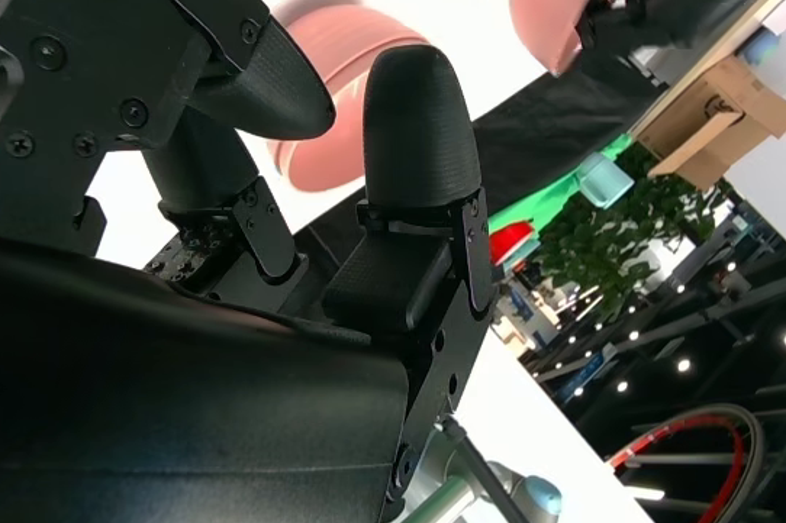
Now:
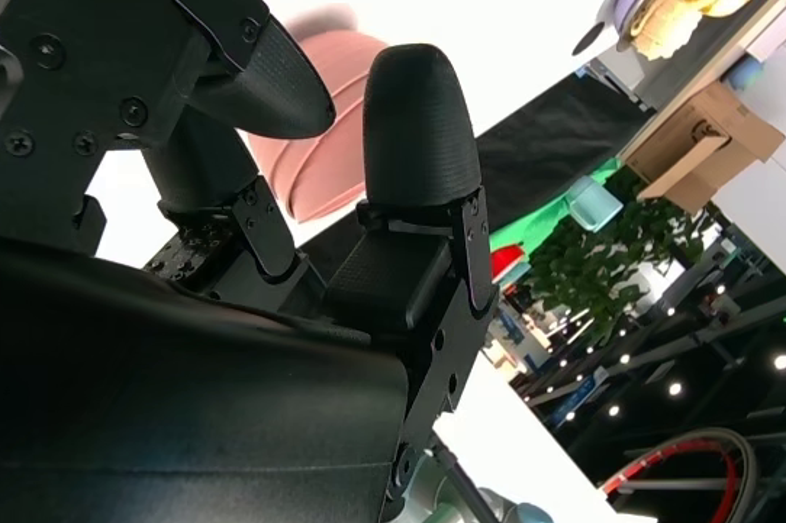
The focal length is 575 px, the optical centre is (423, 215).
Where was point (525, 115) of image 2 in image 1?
[533, 92]
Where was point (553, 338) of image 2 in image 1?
[562, 315]
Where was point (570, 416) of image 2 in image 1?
[578, 392]
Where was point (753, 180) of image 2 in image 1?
[766, 156]
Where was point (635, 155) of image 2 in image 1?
[647, 131]
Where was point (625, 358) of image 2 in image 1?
[634, 335]
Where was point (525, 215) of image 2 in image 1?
[535, 191]
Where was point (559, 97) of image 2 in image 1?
[568, 74]
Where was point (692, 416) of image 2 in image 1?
[700, 392]
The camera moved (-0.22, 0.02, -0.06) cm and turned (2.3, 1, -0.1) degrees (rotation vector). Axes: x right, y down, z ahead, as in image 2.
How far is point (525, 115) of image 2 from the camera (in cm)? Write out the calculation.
In image 1: (533, 92)
Lens distortion: small
Without the rotation = (533, 92) rotated by (-2.3, -1, 0.1) degrees = (522, 116)
Disparity in x = 522 - 525 = -3 px, too small to triangulate
Depth ≈ 108.2 cm
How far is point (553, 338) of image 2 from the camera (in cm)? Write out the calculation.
In image 1: (562, 315)
Lens distortion: small
Without the rotation = (562, 315) rotated by (-2.3, -1, 0.1) degrees = (552, 339)
Disparity in x = 552 - 553 = -1 px, too small to triangulate
Depth ≈ 636.6 cm
